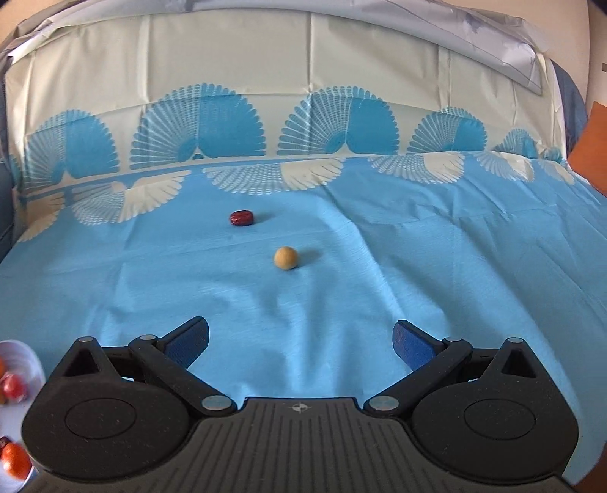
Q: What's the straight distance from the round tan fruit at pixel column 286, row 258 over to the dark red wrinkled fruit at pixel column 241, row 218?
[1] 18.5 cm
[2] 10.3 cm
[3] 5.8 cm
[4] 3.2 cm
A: [2] 10.3 cm
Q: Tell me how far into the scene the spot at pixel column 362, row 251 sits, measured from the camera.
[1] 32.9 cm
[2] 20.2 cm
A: [1] 32.9 cm
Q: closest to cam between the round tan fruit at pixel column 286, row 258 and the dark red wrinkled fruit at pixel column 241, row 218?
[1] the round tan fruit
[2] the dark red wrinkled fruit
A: [1] the round tan fruit
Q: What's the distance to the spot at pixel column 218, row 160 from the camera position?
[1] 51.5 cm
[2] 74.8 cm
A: [1] 51.5 cm
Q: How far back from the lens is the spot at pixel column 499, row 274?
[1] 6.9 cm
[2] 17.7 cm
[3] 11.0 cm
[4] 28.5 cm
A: [4] 28.5 cm
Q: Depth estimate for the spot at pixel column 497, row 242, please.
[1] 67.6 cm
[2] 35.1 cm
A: [2] 35.1 cm
